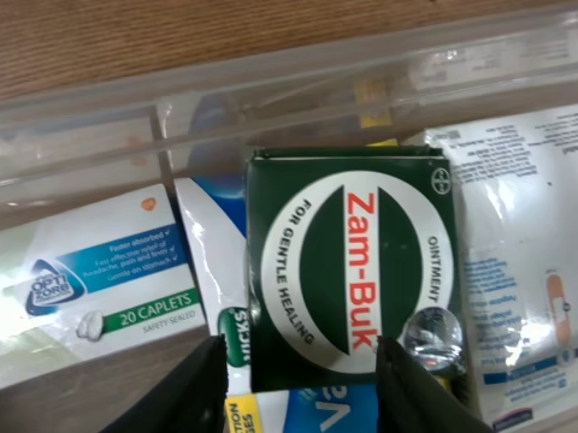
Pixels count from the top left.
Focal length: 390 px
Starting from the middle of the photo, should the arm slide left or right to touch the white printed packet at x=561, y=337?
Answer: right
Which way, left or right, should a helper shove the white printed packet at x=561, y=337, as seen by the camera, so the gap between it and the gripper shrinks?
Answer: left
